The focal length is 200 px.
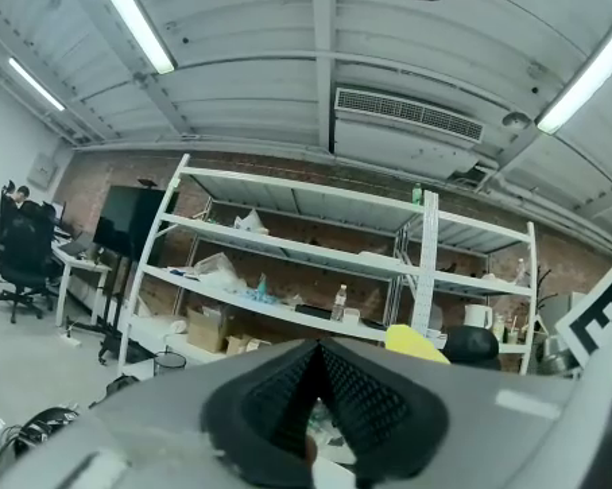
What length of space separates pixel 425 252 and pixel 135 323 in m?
2.042

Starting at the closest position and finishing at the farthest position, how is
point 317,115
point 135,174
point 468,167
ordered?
1. point 468,167
2. point 317,115
3. point 135,174

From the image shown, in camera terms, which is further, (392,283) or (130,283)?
(130,283)

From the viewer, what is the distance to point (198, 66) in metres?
1.407

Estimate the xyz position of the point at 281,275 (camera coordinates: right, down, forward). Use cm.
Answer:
(-22.3, 28.0, 180.1)

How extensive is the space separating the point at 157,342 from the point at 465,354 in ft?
8.198

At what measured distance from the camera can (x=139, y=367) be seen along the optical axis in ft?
3.964

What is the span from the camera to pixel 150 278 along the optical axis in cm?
190.4

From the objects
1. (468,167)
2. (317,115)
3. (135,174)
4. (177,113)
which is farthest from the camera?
(135,174)

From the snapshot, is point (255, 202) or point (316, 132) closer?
point (255, 202)

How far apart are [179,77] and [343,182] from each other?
207.1cm

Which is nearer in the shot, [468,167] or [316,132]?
[468,167]

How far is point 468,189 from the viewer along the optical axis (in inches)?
66.51

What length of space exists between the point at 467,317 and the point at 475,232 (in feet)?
2.029

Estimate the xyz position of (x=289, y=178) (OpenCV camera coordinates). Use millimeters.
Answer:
(-175, -681, 2012)

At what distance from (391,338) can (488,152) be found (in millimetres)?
2446

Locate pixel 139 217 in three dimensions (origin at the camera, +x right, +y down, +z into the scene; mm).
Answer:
(-1565, -238, 1586)

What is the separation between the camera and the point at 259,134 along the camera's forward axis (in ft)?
7.398

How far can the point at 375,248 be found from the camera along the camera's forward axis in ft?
5.740

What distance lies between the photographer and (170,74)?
1.486 meters

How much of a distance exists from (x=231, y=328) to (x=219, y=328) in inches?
5.66

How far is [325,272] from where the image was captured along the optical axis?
176.5cm

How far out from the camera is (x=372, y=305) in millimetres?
1663
